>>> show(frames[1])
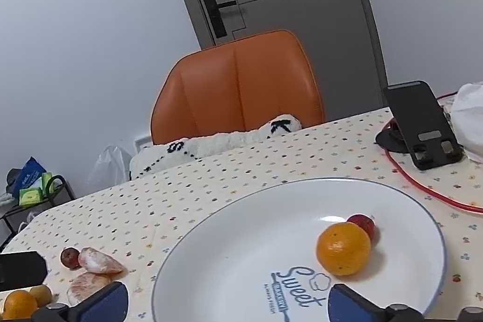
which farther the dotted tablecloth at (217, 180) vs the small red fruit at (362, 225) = dotted tablecloth
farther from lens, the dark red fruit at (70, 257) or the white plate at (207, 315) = dark red fruit
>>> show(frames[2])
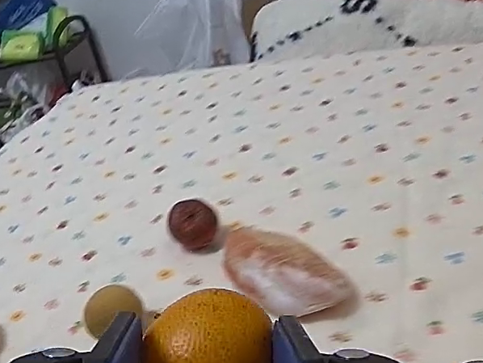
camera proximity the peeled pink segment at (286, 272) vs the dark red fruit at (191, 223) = peeled pink segment
